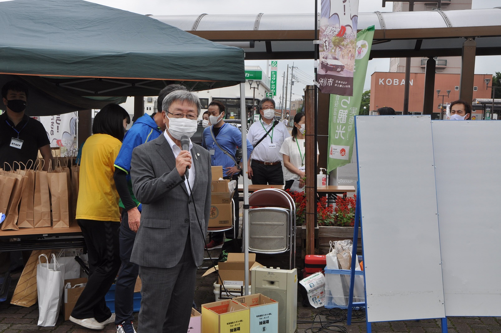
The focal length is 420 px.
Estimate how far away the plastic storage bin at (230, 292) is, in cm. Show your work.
Opposite edges: (213, 292), (243, 286)
Real size ≈ 31.1 cm
Apparent size = √((243 − 213)² + (292 − 286)²) = 31 px
Distance = focal length × real size ÷ apparent size = 420 × 31.1 ÷ 31 = 421.4 cm
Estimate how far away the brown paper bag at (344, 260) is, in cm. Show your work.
Opposite edges: (344, 250), (344, 269)
Real size ≈ 20.5 cm
Apparent size = 269 − 250 = 19 px
Distance = focal length × real size ÷ apparent size = 420 × 20.5 ÷ 19 = 453.2 cm
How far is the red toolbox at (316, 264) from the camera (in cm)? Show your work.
Opposite edges: (304, 264), (326, 264)
Real size ≈ 24.0 cm
Apparent size = 326 − 304 = 22 px
Distance = focal length × real size ÷ apparent size = 420 × 24.0 ÷ 22 = 458.2 cm
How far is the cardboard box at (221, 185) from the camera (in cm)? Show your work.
Opposite edges: (210, 186), (228, 186)
Real size ≈ 20.9 cm
Apparent size = 228 − 210 = 18 px
Distance = focal length × real size ÷ apparent size = 420 × 20.9 ÷ 18 = 487.7 cm
